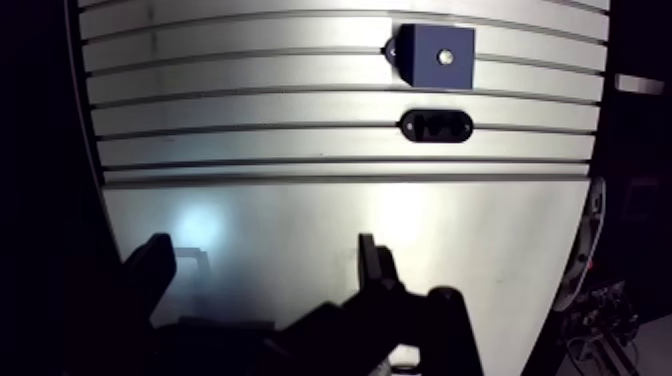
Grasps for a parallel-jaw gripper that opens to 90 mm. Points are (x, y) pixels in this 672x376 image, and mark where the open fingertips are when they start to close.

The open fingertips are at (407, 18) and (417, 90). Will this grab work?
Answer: Yes

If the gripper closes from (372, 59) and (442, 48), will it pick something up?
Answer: No

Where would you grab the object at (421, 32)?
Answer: [[428, 90], [429, 18]]

